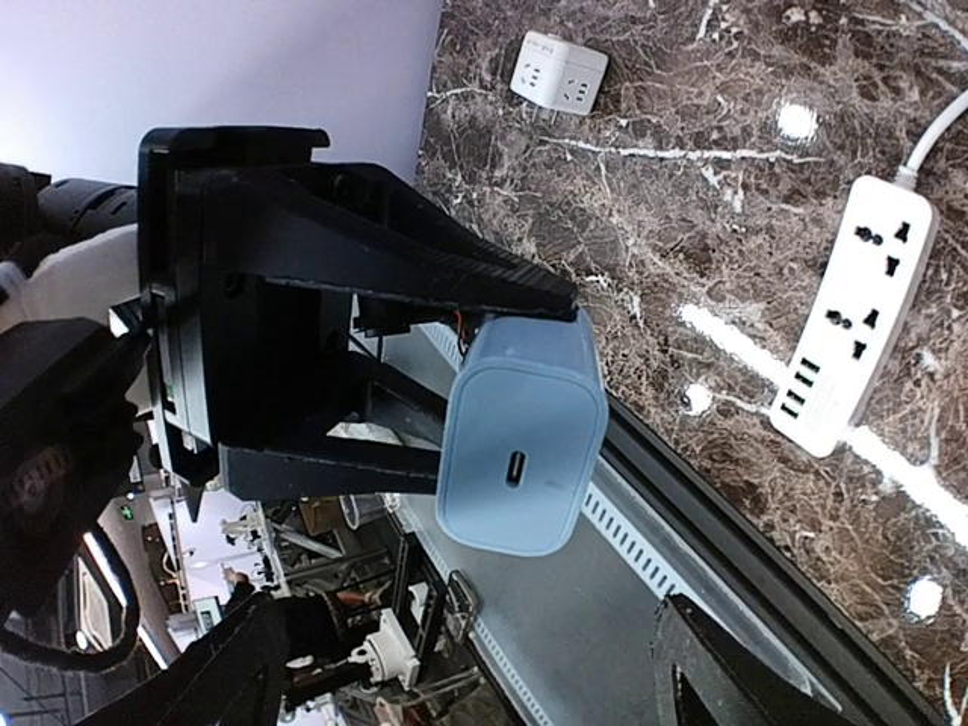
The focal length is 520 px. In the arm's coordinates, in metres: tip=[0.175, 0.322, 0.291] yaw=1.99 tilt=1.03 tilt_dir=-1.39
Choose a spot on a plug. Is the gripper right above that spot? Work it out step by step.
Plug: at (560, 74)
Spot straight below the gripper: (882, 388)
Error right in the picture ≈ -0.237 m
Error up in the picture ≈ 0.207 m
Picture right, in the arm's axes = (cos(yaw), sin(yaw)) = (cos(1.99), sin(1.99)) = (-0.407, 0.913)
Picture up, in the arm's axes = (-sin(yaw), cos(yaw)) = (-0.913, -0.407)
Move = error right * picture right + error up * picture up = -0.237 * (-0.407, 0.913) + 0.207 * (-0.913, -0.407) = (-0.093, -0.301) m
Target = tip + move = (0.175, 0.322) + (-0.093, -0.301) = (0.082, 0.021) m
Distance to move = sqrt((-0.093)^2 + (-0.301)^2) = 0.315 m
Lined up (within 0.02 m)? 0.315 >= 0.02, so no
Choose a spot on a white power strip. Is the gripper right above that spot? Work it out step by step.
White power strip: at (888, 226)
Spot straight below the gripper: (882, 388)
Error right in the picture ≈ 0.001 m
Error up in the picture ≈ 0.091 m
Picture right, in the arm's axes = (cos(yaw), sin(yaw)) = (cos(1.99), sin(1.99)) = (-0.407, 0.913)
Picture up, in the arm's axes = (-sin(yaw), cos(yaw)) = (-0.913, -0.407)
Move = error right * picture right + error up * picture up = 0.001 * (-0.407, 0.913) + 0.091 * (-0.913, -0.407) = (-0.083, -0.036) m
Target = tip + move = (0.175, 0.322) + (-0.083, -0.036) = (0.092, 0.286) m
Distance to move = sqrt((-0.083)^2 + (-0.036)^2) = 0.090 m
Lined up (within 0.02 m)? 0.090 >= 0.02, so no
